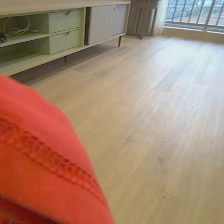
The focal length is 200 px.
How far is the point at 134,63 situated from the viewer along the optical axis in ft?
7.134

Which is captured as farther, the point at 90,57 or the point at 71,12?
the point at 90,57

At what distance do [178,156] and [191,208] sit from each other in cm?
26.7

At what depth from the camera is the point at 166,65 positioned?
2205 mm

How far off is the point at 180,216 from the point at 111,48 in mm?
2316

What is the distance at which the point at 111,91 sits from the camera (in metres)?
1.499

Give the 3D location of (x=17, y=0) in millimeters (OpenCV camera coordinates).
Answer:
(-749, -908, 1481)

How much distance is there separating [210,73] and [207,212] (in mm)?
1642

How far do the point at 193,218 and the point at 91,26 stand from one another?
5.614 feet

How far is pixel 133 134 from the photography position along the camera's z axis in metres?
1.065

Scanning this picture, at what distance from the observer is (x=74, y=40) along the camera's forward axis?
5.803 ft

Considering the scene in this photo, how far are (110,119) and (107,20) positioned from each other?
142.8cm

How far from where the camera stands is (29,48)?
1579 millimetres

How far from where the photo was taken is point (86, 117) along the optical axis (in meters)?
1.144

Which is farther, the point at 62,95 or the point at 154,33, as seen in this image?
the point at 154,33

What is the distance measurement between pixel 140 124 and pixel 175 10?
11.030ft

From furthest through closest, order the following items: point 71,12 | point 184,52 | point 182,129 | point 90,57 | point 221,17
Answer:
1. point 221,17
2. point 184,52
3. point 90,57
4. point 71,12
5. point 182,129

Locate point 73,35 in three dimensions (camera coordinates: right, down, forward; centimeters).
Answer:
(-33.4, -66.9, 171.9)

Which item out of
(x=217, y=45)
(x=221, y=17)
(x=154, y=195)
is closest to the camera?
(x=154, y=195)

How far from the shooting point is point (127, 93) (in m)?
1.502

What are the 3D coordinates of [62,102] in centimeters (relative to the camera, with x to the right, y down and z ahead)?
(-31.5, -5.7, 126.2)

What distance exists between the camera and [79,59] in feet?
7.110

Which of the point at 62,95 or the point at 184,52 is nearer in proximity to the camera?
the point at 62,95
